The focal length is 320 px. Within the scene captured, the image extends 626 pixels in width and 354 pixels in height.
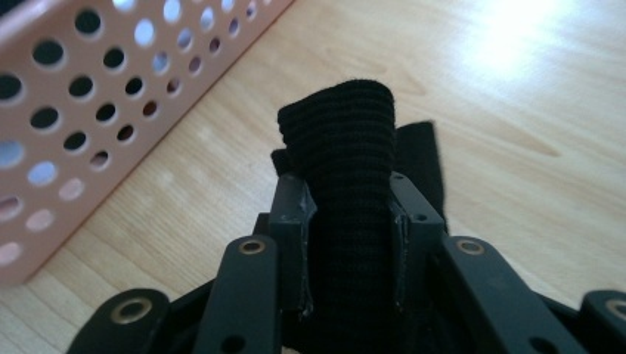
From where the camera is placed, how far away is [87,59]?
104mm

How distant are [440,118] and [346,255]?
0.114m

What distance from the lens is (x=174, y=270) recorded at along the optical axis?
13.7cm

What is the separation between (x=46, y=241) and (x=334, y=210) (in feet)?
0.401

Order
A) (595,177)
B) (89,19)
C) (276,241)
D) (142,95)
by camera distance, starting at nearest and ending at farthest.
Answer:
(276,241) < (89,19) < (142,95) < (595,177)

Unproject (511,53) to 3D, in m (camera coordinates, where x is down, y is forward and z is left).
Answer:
(-0.072, 0.186, -0.116)

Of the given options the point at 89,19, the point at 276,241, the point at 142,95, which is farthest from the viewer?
the point at 142,95

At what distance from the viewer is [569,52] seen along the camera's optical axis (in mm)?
187

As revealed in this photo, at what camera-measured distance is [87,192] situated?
0.441 ft

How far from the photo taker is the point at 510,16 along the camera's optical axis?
198mm

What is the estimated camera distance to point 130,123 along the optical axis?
0.136 meters

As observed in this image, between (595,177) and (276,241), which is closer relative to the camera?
(276,241)

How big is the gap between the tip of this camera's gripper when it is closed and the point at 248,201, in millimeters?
53

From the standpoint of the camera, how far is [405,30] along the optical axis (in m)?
0.193

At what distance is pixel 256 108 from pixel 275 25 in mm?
60

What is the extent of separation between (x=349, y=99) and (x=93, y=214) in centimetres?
12.9

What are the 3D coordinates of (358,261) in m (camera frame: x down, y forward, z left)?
(0.022, 0.083, -0.012)

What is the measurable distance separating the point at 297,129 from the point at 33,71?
7.7cm

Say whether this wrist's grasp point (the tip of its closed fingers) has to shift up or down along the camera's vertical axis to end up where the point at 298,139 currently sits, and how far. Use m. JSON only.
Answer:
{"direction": "up", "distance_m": 0.018}

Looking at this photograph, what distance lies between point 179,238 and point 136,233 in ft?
0.064

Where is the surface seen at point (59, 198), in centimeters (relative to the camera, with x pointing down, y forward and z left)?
(0.9, 12.4, 9.8)

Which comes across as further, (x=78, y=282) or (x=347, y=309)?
(x=78, y=282)

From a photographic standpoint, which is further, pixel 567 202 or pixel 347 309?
pixel 567 202

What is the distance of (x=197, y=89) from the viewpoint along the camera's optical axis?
0.162 meters

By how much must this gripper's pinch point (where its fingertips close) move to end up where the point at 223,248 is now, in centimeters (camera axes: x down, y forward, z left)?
(2.5, 2.8, 4.8)

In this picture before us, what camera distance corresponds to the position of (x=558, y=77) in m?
0.179

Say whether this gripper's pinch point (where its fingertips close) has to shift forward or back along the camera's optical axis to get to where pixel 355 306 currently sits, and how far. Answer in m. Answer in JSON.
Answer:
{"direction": "back", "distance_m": 0.030}
